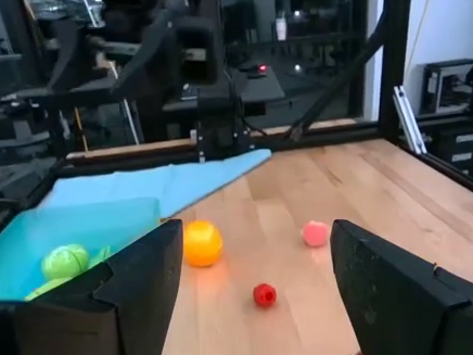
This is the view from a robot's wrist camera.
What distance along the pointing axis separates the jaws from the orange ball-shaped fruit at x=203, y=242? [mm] 268 millimetres
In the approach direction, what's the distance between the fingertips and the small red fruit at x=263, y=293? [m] 0.20 metres
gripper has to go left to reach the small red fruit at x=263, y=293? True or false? false
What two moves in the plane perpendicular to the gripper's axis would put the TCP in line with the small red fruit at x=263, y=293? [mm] 26 millimetres to the right, 181 millimetres down
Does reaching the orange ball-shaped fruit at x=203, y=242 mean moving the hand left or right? left
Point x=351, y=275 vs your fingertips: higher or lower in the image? lower
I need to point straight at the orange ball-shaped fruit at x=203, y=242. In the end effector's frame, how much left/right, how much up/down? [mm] 39 millimetres to the left, 163 millimetres down
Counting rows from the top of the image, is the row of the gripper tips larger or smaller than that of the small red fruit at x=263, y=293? smaller
